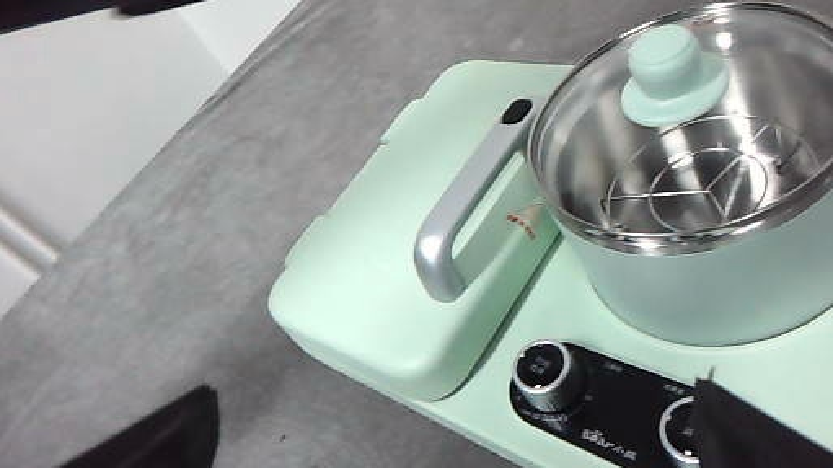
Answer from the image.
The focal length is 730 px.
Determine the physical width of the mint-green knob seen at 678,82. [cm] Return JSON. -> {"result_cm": 4.2}
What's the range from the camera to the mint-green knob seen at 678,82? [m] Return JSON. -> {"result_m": 0.325}
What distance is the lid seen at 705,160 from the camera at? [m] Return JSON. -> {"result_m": 0.402}
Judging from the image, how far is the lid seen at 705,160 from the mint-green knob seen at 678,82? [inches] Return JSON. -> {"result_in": 3.5}
